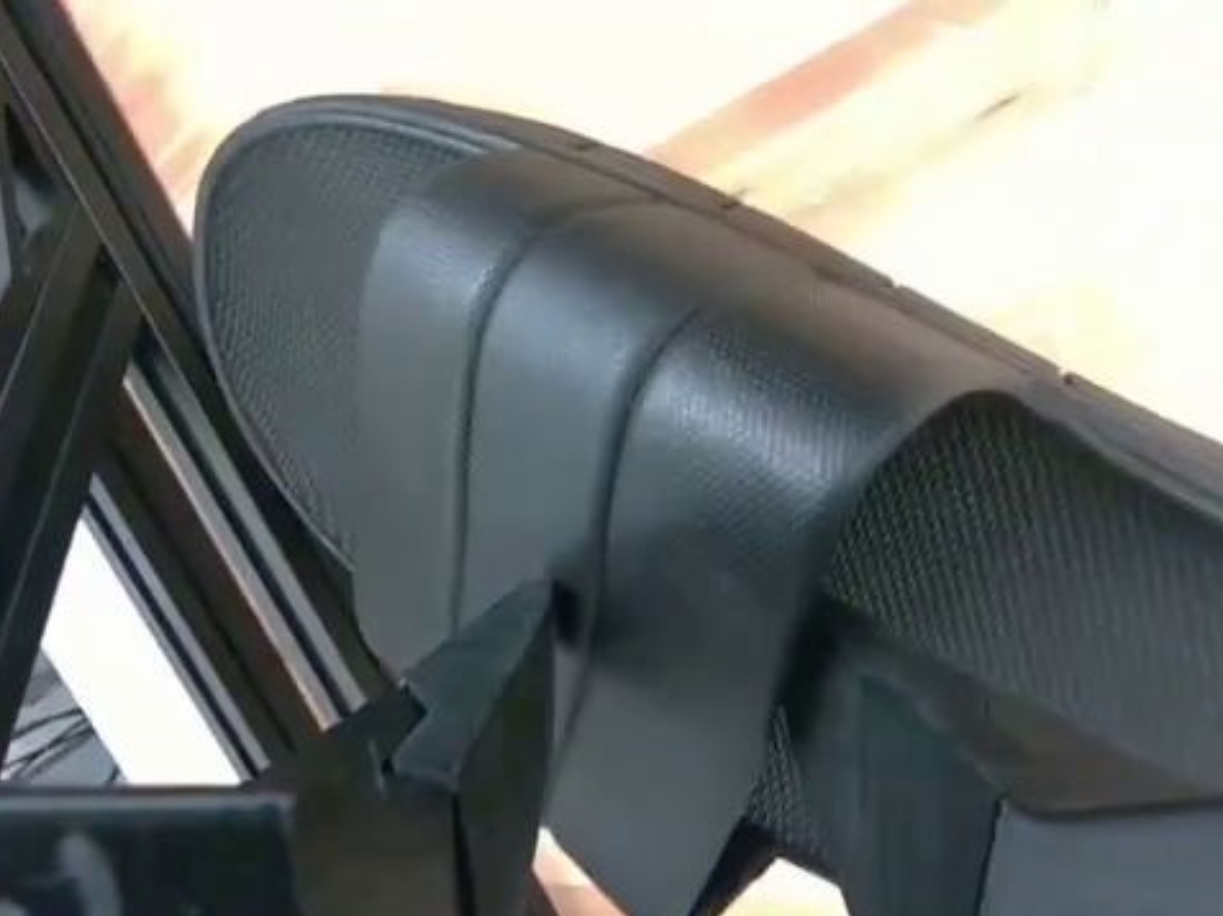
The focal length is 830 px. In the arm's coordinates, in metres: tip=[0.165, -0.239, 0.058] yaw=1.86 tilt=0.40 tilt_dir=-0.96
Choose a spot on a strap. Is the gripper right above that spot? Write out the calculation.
Strap: at (637, 645)
Spot straight below the gripper: (668, 613)
Error right in the image ~ -0.002 m
Error up in the image ~ 0.002 m
Image right, in the arm's axes = (cos(yaw), sin(yaw)) = (cos(1.86), sin(1.86)) = (-0.285, 0.958)
Image up, in the arm's axes = (-sin(yaw), cos(yaw)) = (-0.958, -0.285)
Move = error right * image right + error up * image up = -0.002 * (-0.285, 0.958) + 0.002 * (-0.958, -0.285) = (-0.001, -0.002) m
New position = tip + move = (0.165, -0.239) + (-0.001, -0.002) = (0.164, -0.241) m
Length of the move = sqrt((-0.001)**2 + (-0.002)**2) = 0.002 m
Lined up (within 0.02 m)? 0.002 < 0.02, so yes
